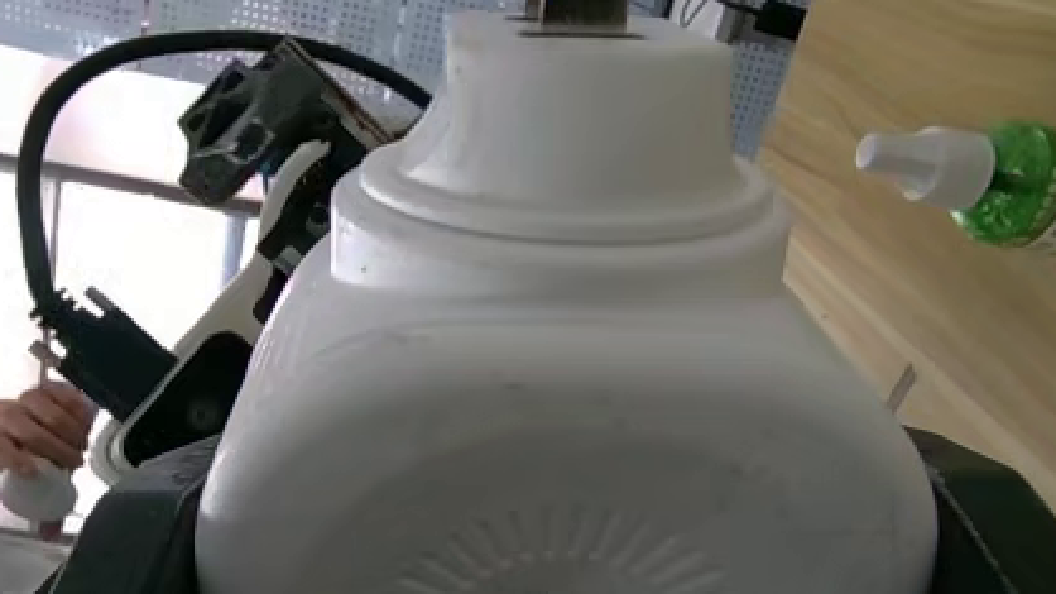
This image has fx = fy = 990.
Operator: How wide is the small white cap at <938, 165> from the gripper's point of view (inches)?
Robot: approximately 1.1 inches
